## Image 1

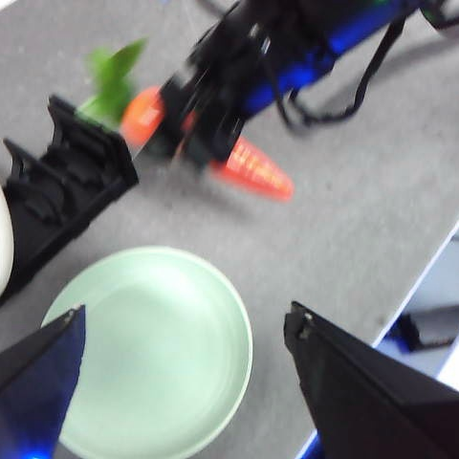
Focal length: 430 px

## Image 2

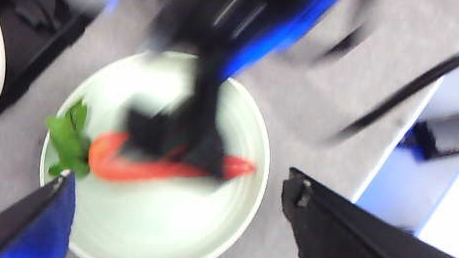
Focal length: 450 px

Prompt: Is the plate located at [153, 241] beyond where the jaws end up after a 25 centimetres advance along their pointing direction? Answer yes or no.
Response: no

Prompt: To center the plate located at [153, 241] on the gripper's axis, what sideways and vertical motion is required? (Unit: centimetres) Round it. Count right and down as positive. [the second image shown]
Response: [-2, +18]

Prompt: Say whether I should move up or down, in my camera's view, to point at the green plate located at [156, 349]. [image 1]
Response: down

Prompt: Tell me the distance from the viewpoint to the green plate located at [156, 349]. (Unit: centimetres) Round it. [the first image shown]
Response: 41

